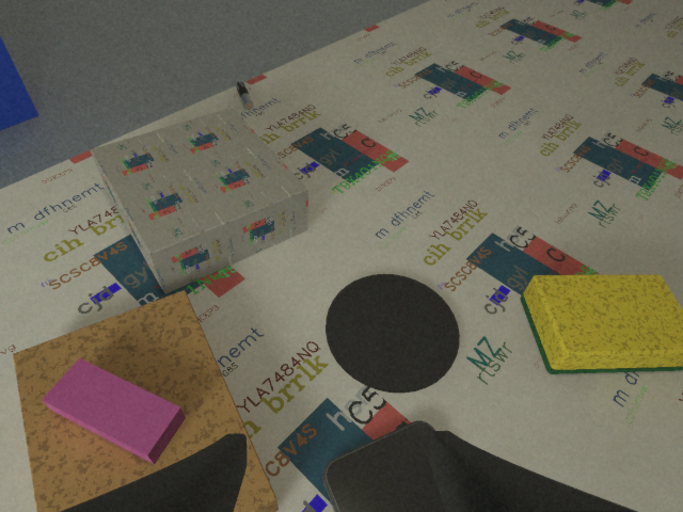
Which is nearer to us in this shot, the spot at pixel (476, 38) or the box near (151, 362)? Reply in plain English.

Pretty sure it's the box near (151, 362).

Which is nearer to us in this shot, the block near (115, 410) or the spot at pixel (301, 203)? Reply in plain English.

Pretty sure it's the block near (115, 410).

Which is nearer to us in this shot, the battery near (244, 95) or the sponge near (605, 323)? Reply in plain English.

Pretty sure it's the sponge.

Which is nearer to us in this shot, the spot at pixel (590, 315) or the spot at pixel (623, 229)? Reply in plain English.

Pretty sure it's the spot at pixel (590, 315).

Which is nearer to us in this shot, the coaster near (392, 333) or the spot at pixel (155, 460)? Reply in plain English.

Pretty sure it's the spot at pixel (155, 460).

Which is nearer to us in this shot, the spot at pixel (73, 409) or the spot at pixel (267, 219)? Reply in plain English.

Pretty sure it's the spot at pixel (73, 409).

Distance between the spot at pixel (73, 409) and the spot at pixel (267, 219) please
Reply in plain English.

They're about 0.18 m apart.

